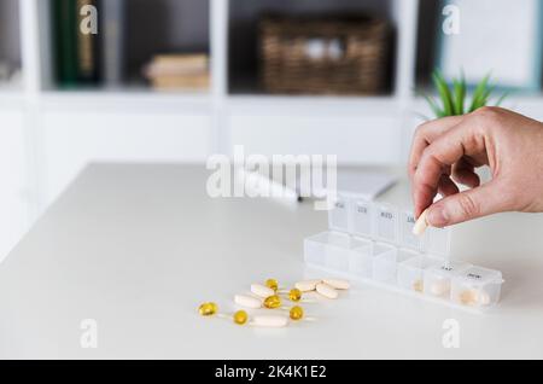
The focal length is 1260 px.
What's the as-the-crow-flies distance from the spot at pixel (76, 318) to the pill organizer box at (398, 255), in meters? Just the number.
0.23
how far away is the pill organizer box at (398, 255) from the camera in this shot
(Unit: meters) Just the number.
0.89
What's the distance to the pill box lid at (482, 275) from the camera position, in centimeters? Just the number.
85
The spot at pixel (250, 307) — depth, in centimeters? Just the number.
84
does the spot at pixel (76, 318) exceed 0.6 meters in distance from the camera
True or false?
True.
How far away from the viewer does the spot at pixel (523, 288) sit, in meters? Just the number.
0.88
